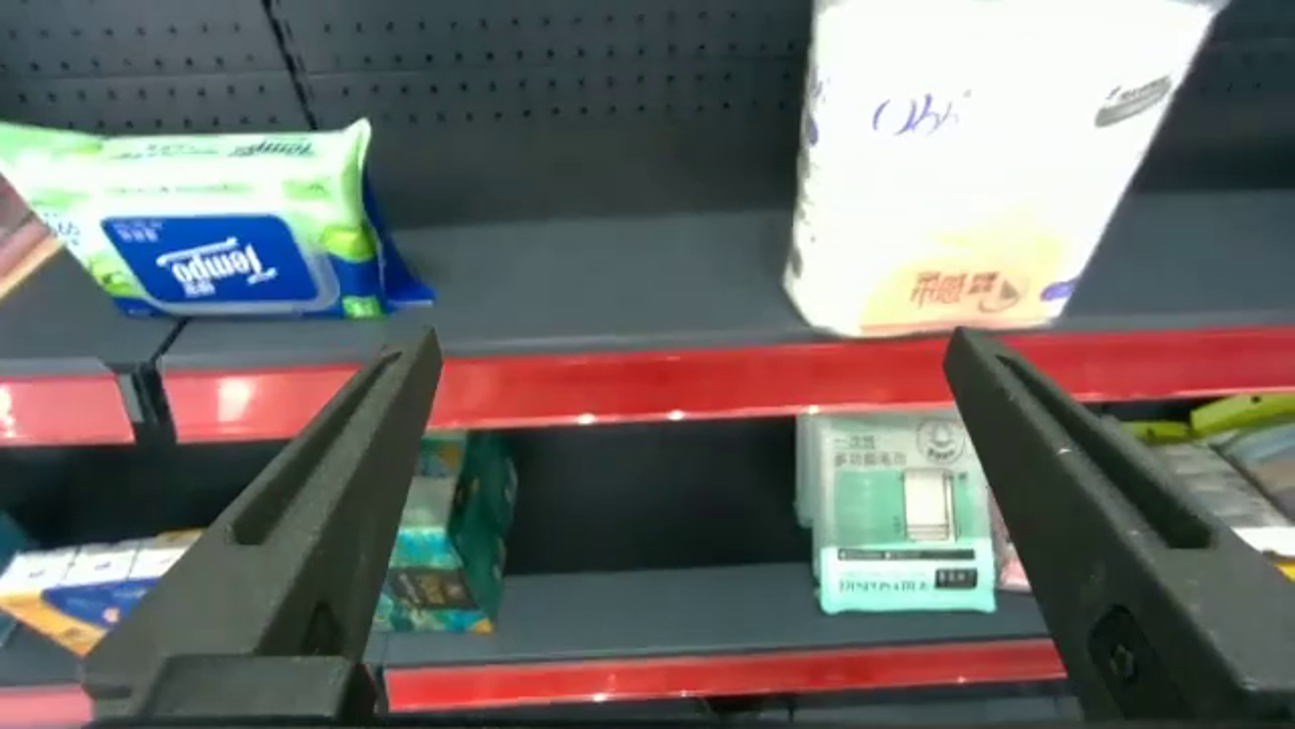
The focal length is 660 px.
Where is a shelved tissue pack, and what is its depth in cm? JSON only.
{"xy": [217, 223], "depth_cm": 32.9}
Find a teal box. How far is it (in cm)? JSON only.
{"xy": [442, 588], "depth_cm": 56.5}
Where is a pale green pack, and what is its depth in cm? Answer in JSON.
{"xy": [901, 519], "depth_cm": 64.7}
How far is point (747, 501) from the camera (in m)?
0.730
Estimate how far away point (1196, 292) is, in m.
0.368
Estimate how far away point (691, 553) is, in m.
0.691
